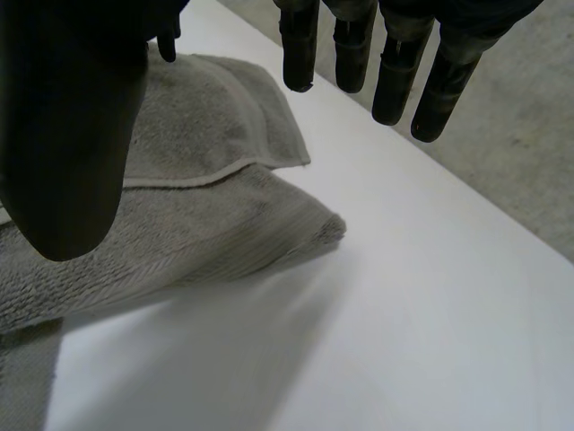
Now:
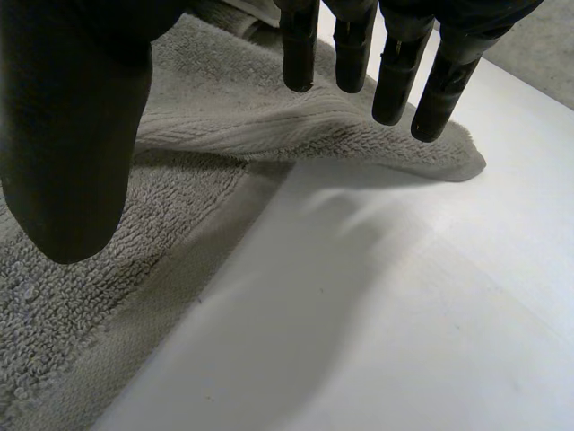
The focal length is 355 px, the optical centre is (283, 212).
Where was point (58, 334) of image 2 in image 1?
out of view
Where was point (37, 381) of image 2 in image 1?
out of view
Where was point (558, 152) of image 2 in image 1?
[381, 178]
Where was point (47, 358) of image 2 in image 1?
out of view
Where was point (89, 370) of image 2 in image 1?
out of view
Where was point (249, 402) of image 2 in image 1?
out of view
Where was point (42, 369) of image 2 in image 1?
out of view
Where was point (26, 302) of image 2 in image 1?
out of view
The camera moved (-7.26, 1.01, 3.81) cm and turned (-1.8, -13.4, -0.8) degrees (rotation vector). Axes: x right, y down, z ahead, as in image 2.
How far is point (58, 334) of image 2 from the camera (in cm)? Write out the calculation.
Same point in image 1: out of view, so can't triangulate
Estimated depth ≈ 11.3 cm
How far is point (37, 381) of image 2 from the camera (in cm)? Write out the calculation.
Same point in image 1: out of view, so can't triangulate
Estimated depth ≈ 10.4 cm
